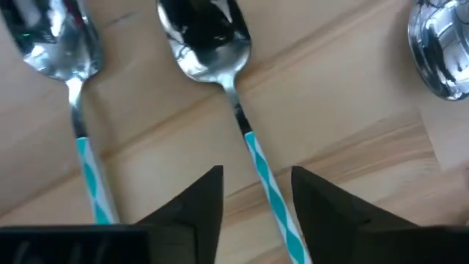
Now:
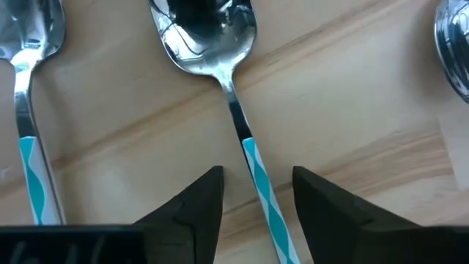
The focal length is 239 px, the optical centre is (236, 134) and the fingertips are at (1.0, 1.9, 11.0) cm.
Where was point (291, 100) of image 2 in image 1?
[285, 99]
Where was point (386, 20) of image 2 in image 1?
[366, 27]
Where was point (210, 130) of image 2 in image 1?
[218, 127]
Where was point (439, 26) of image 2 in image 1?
[411, 32]
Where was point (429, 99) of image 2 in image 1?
[408, 92]
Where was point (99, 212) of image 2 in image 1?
[137, 193]
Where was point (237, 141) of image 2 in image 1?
[240, 135]
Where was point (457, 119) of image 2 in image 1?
[435, 108]
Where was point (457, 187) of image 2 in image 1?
[439, 167]
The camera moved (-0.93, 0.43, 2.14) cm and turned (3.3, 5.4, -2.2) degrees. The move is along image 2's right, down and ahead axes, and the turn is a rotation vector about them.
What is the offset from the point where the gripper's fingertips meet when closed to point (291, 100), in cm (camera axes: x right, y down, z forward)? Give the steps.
Same point in image 1: (285, 99)
Lens distortion: small
Without the rotation = (285, 99) rotated by (-3.3, -5.4, 2.2) degrees = (263, 115)
Shift in x = 263 − 291 = -28 px
Pixels from centre = 263 − 236 = 27 px
Depth = (focal length × move right − pixels from centre × move ahead) ÷ shift = (239 × (-0.93) − 27 × 2.14) ÷ (-28) = (-222.27 − 57.78) ÷ (-28) = -280.05 ÷ (-28) = 10.0 cm
Right of the camera = (x − centre x) × depth ÷ focal length = (291 − 236) × 10.0 ÷ 239 = 2.3 cm
Down from the camera = (y − centre y) × depth ÷ focal length = (100 − 134) × 10.0 ÷ 239 = -1.4 cm
From the fingertips = (right, down, depth) − fingertips = (2.3, -1.4, 10.0) − (1.0, 1.9, 11.0) = (1.3, -3.3, -1.0) cm
Would the fingertips close on that exact spot? no
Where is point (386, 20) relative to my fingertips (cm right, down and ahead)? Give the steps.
Same point in image 1: (366, 27)
Lens distortion: small
Without the rotation = (366, 27) rotated by (-3.3, -5.4, 2.2) degrees = (339, 52)
Shift in x = 339 − 386 = -47 px
Pixels from centre = 339 − 236 = 103 px
Depth = (focal length × move right − pixels from centre × move ahead) ÷ shift = (239 × (-0.93) − 103 × 2.14) ÷ (-47) = (-222.27 − 220.42) ÷ (-47) = -442.69 ÷ (-47) = 9.4 cm
Right of the camera = (x − centre x) × depth ÷ focal length = (386 − 236) × 9.4 ÷ 239 = 5.9 cm
Down from the camera = (y − centre y) × depth ÷ focal length = (20 − 134) × 9.4 ÷ 239 = -4.5 cm
From the fingertips = (right, down, depth) − fingertips = (5.9, -4.5, 9.4) − (1.0, 1.9, 11.0) = (4.9, -6.4, -1.6) cm
Would the fingertips close on that exact spot? no
